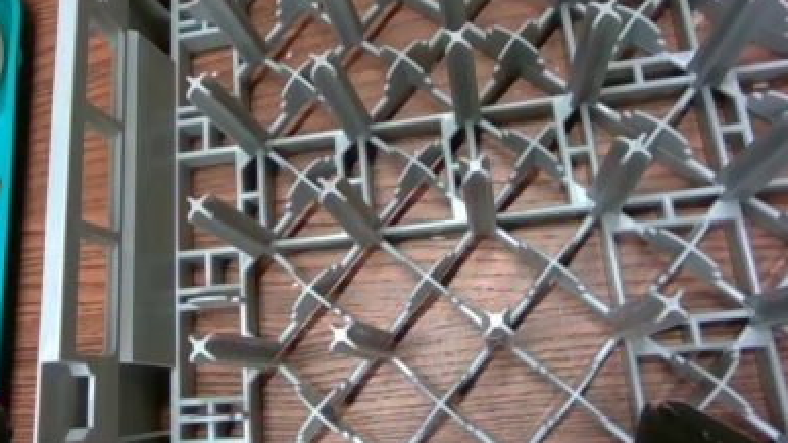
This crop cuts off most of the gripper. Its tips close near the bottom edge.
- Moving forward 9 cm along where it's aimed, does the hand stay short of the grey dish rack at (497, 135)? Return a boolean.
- true
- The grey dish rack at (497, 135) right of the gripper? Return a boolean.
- true
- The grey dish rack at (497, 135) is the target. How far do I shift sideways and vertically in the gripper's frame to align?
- right: 7.9 cm and down: 3.4 cm
